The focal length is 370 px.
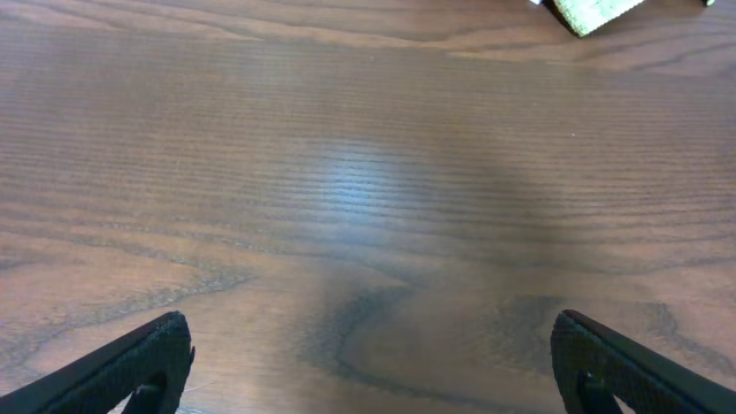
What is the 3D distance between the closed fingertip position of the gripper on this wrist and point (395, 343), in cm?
9.1

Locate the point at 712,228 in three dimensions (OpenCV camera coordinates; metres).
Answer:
(0.205, 0.014, 0.218)

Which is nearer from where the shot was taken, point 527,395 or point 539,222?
point 527,395

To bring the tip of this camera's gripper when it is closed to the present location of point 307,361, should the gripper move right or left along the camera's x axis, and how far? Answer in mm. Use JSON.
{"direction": "left", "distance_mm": 26}

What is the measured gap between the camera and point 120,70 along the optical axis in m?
0.255

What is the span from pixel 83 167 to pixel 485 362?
0.246 m

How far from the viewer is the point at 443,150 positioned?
236 millimetres

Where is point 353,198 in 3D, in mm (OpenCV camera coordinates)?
(-6, -4, 216)

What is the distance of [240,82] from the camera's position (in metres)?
0.255

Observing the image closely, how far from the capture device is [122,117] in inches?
9.29

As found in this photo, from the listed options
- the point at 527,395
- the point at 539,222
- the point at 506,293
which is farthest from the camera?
the point at 539,222

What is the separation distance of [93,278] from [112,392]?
0.142 meters

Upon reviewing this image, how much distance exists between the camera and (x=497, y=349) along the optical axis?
0.180 m

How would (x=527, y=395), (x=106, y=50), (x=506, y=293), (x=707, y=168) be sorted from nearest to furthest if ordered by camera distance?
(x=527, y=395) < (x=506, y=293) < (x=707, y=168) < (x=106, y=50)

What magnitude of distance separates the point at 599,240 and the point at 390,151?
0.131 metres

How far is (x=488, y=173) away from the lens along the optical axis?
0.752 ft

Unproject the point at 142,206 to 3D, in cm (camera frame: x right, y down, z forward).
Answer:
(-12.4, 0.1, 20.7)

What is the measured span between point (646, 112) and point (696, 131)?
0.109 ft

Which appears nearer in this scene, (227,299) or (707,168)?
(227,299)

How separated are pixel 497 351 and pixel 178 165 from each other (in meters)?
0.203

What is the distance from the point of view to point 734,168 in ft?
0.788

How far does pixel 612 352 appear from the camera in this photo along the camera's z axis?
72 mm

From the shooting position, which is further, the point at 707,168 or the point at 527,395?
the point at 707,168

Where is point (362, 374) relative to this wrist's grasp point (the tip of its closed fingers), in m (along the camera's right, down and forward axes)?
(-0.001, 0.043, 0.077)

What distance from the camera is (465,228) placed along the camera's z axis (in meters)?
0.210

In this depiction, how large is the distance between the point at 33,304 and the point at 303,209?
0.137 m

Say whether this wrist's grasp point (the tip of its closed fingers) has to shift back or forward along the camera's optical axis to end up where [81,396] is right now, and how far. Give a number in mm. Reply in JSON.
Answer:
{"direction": "back", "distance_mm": 29}
